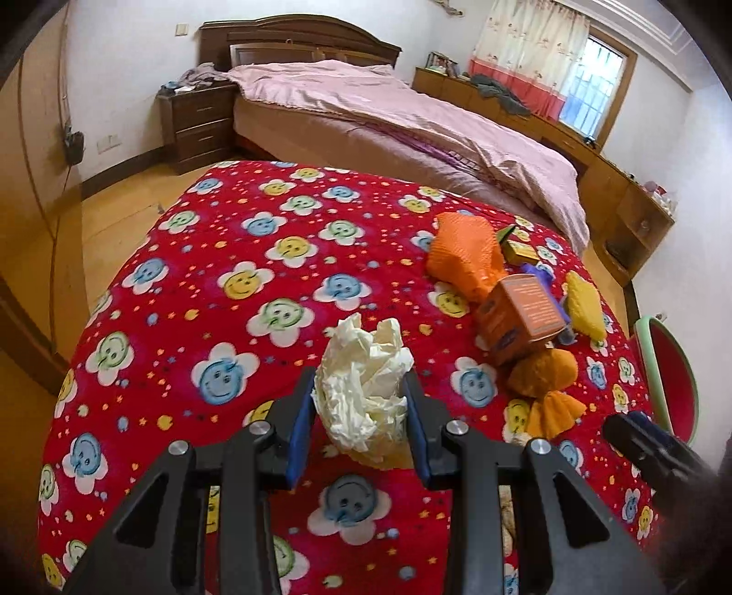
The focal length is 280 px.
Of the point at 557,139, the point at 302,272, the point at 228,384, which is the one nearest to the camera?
the point at 228,384

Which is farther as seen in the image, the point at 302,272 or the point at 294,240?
the point at 294,240

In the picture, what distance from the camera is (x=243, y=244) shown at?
0.217 m

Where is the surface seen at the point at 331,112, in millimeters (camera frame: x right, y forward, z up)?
(-122, 958, 774)

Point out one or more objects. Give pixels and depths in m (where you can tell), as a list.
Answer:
- red smiley tablecloth [228,320]: 0.168 m
- dark nightstand [196,123]: 1.143 m
- orange foam net [466,256]
- crumpled cream paper wad [366,389]: 0.099 m
- orange box [521,315]: 0.159 m
- pink cover [411,123]: 0.862 m

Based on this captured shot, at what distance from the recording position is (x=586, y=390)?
0.184 metres

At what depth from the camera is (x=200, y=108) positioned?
109.3cm

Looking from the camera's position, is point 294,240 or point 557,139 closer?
point 294,240

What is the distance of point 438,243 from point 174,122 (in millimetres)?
1640

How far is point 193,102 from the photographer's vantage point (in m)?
1.036

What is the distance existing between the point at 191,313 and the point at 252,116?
59.51 inches

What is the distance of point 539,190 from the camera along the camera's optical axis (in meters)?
0.648

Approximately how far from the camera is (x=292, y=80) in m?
1.219

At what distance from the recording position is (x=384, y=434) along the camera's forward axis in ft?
0.297

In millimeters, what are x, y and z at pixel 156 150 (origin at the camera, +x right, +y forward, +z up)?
(-1340, 1272, 991)

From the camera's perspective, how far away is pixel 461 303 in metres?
0.220

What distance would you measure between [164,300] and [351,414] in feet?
0.525

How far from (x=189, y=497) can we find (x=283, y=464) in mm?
29
